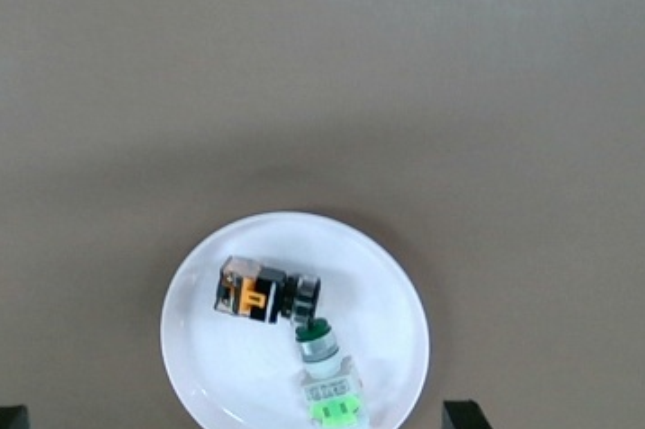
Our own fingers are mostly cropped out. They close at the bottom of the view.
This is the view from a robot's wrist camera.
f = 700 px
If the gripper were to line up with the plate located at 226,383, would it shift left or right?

Going by the photo, left.

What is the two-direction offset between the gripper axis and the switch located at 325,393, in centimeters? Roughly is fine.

Shift 4 centimeters right and 13 centimeters down.

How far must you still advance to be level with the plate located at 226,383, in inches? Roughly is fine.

Roughly 13 inches ahead of the tips.

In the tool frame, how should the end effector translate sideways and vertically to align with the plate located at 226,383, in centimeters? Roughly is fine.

It's 3 centimeters left and 14 centimeters down in the gripper's frame.

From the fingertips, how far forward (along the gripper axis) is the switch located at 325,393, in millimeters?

287 millimeters from the fingertips.

